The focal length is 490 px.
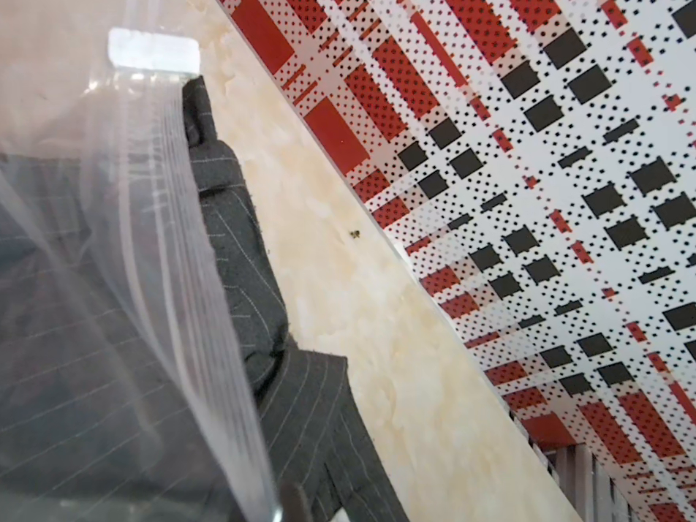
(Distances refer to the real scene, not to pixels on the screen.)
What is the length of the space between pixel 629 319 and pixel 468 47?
24.9 centimetres

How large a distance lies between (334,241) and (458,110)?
160 mm

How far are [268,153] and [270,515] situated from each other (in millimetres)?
273

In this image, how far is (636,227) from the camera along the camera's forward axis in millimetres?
420

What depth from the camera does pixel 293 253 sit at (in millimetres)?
309

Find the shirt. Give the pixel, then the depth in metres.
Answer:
(316, 430), 0.256 metres

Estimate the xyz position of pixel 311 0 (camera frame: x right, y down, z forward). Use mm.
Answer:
(-34, -211, 415)

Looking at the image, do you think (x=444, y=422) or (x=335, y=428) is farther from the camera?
(x=444, y=422)

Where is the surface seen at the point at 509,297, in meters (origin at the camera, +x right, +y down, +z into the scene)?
(0.141, 0.030, 0.482)

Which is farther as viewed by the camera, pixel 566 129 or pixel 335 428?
pixel 566 129

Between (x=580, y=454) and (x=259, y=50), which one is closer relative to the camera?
(x=259, y=50)

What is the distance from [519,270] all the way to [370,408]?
0.727 feet

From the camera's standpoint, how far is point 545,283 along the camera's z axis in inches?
18.25

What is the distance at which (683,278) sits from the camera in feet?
1.401

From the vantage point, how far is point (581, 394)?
0.501m

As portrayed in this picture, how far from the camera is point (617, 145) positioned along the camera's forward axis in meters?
0.398

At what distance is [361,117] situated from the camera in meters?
0.449

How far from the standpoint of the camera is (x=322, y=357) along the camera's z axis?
283 millimetres
